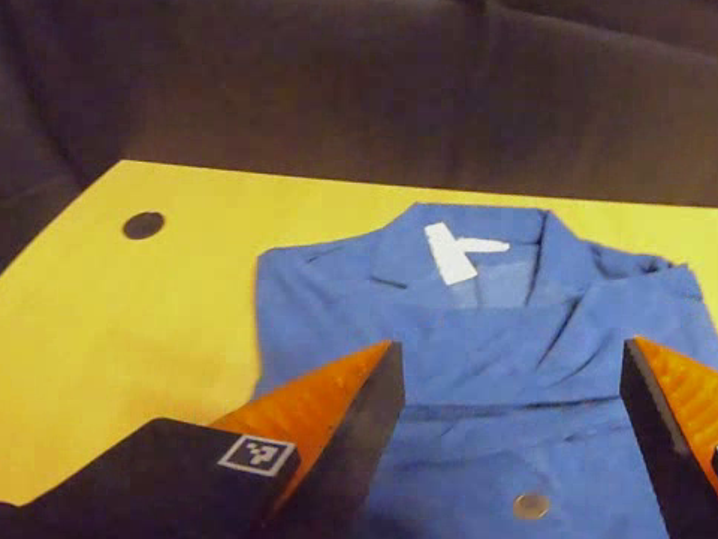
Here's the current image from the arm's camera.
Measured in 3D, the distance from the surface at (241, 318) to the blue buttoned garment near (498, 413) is 228mm.
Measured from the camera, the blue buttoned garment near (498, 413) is 320mm away.
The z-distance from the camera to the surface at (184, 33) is 439mm.
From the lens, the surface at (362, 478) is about 117mm away.
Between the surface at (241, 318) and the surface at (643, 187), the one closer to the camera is the surface at (241, 318).
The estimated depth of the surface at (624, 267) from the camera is 407mm.
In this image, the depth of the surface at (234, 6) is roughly 405mm.
